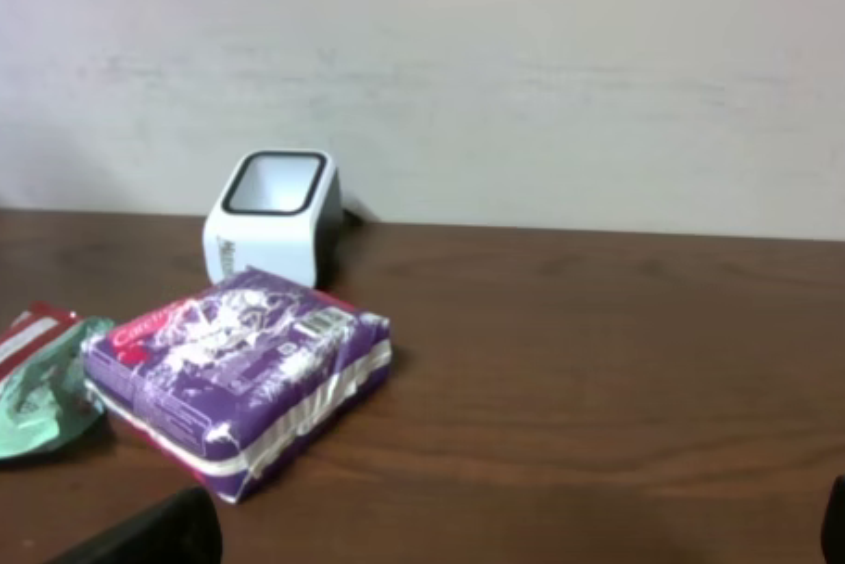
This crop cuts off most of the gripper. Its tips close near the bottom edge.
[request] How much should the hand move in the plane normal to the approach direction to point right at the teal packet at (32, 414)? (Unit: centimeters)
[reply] left 24.4 cm, then down 9.8 cm
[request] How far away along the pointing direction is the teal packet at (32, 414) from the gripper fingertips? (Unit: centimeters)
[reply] 18.1 cm
